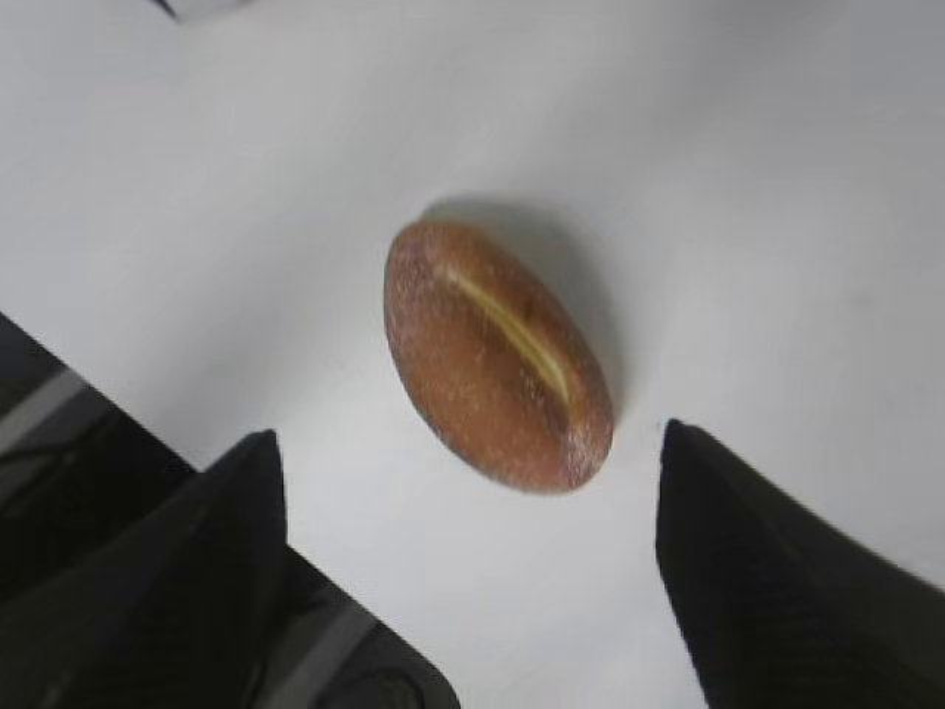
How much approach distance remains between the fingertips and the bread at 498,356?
The bread at 498,356 is 11cm ahead.

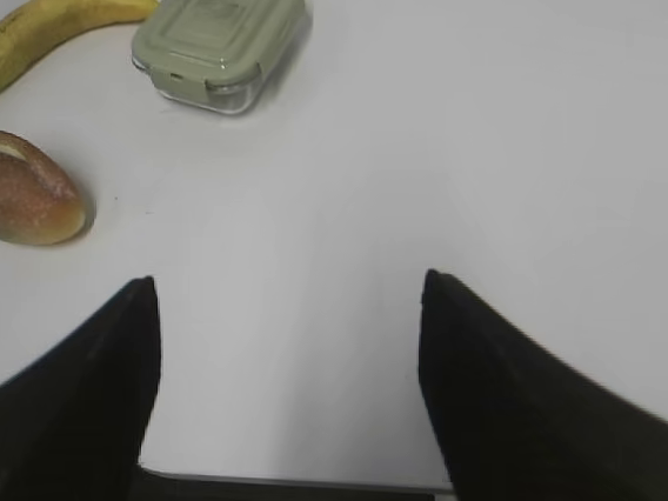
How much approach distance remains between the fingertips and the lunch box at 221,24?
The lunch box at 221,24 is 35cm ahead.

